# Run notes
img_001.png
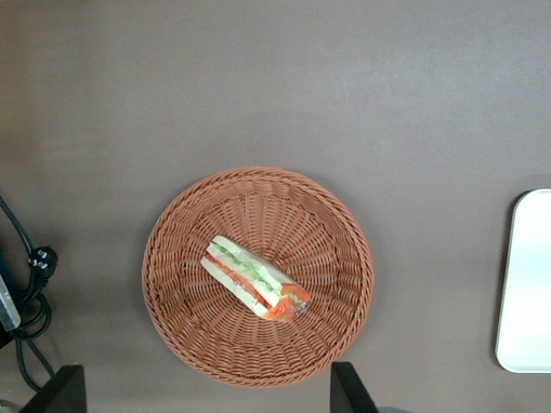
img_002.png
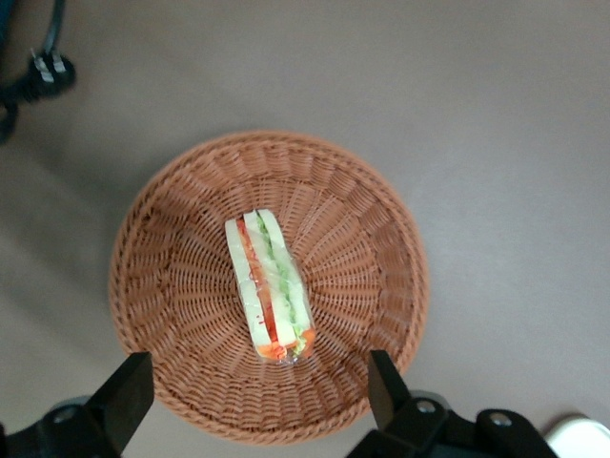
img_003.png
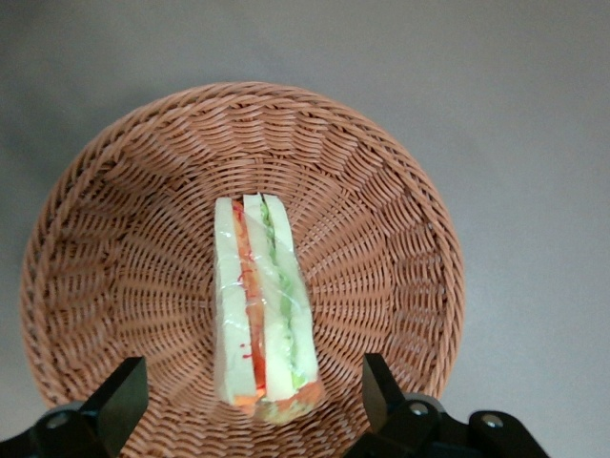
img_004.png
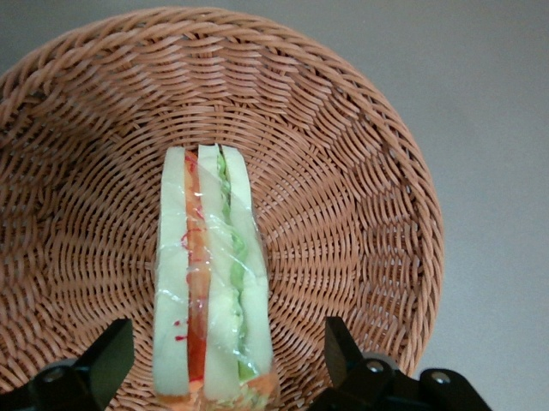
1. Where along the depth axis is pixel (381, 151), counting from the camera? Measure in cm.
Approximately 20 cm.
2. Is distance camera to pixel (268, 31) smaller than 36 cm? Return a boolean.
true
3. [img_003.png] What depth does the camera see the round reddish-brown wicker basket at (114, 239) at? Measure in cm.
Somewhere near 27 cm.
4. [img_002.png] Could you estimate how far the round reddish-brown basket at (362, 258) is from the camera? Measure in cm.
It's about 38 cm away.
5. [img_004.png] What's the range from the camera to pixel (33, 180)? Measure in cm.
Depth: 20 cm.
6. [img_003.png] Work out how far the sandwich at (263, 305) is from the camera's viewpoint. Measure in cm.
20 cm.
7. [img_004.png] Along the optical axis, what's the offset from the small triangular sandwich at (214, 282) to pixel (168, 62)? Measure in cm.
by 5 cm
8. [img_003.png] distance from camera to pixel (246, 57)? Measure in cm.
28 cm from the camera.
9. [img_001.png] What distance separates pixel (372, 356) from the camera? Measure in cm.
The depth is 61 cm.
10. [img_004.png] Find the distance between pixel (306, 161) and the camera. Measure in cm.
Somewhere near 23 cm.
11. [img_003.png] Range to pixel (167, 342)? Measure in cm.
I'd estimate 28 cm.
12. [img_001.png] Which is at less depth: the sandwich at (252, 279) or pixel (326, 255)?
That would be the sandwich at (252, 279).
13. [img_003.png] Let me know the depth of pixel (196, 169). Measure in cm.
It's roughly 28 cm from the lens.
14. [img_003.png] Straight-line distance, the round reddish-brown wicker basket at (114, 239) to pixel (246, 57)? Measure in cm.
It comes to 17 cm.
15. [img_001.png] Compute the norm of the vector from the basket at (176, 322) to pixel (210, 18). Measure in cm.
Approximately 40 cm.
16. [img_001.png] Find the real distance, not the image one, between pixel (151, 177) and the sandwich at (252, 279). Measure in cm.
It comes to 21 cm.
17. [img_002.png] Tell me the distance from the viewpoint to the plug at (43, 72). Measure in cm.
The plug at (43, 72) sits about 35 cm away.
